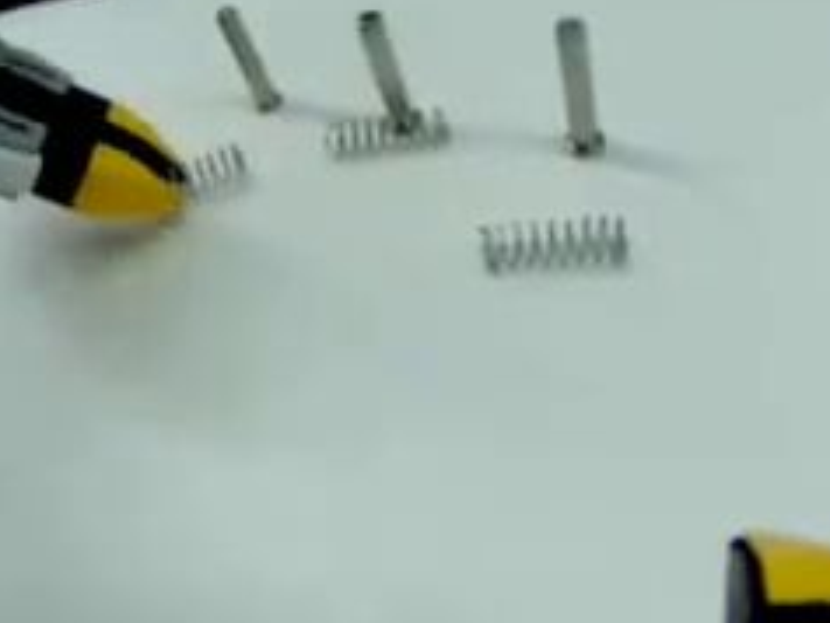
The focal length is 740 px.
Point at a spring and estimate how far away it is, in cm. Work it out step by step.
Pixel: (530, 246)
Endpoints: (481, 249), (628, 240)
Apparent size = sqrt((628 - 481)**2 + (249 - 240)**2) = 147 px
True size ~ 5.2 cm
Depth = focal length * true size / apparent size = 740 * 5.2 / 147 = 26.2 cm
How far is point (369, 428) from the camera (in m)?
0.228
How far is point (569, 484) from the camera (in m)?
0.193
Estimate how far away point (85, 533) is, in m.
0.229
